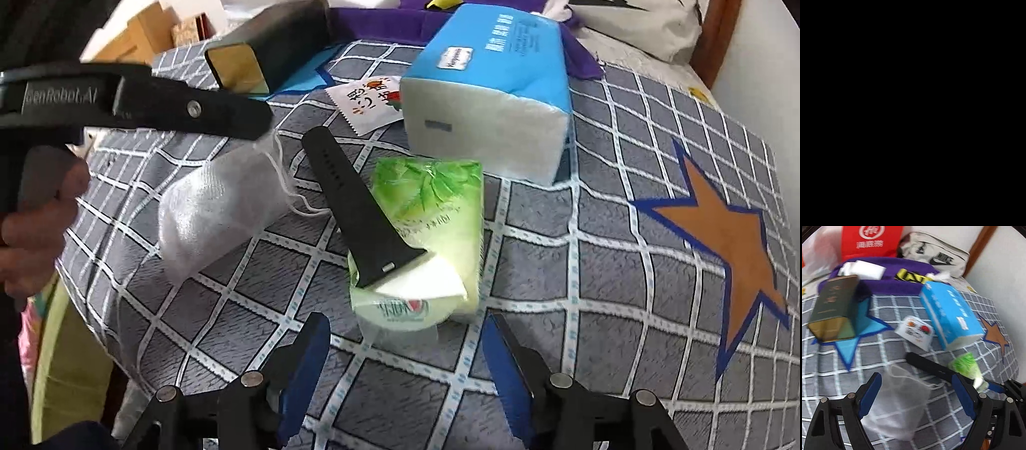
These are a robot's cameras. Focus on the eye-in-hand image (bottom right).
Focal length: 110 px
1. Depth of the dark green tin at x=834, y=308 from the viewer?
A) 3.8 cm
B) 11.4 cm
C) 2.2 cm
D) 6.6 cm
B) 11.4 cm
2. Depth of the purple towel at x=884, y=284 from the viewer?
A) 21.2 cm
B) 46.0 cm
A) 21.2 cm
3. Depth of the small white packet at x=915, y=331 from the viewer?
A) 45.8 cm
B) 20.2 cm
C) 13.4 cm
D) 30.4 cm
B) 20.2 cm
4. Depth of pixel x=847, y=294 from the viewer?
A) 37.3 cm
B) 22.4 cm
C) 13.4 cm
C) 13.4 cm
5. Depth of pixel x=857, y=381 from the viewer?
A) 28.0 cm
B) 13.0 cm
B) 13.0 cm
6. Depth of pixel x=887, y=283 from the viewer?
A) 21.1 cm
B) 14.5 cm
A) 21.1 cm
